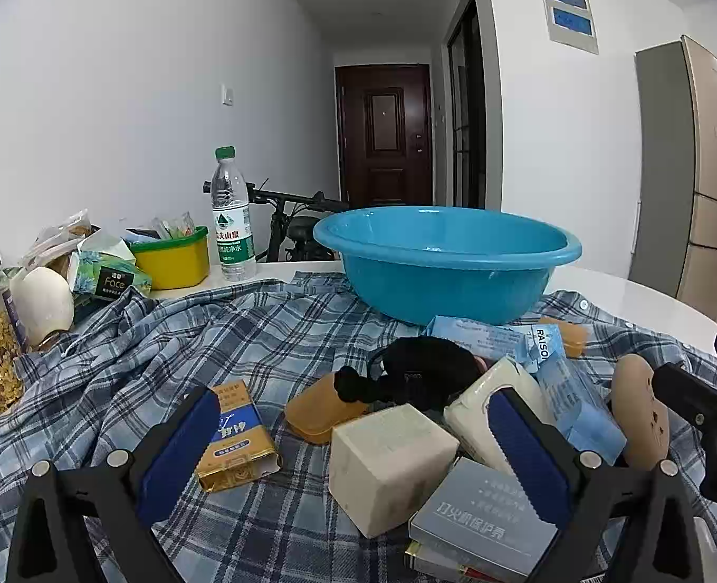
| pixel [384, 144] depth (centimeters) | 387.1 |
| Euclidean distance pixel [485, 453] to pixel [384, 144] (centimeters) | 422.1 |
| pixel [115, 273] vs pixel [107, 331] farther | pixel [115, 273] |
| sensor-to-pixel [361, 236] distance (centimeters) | 49.8 |
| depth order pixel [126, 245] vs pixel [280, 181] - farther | pixel [280, 181] |
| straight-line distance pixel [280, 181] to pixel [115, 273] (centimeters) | 172.6 |
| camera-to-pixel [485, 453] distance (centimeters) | 15.4 |
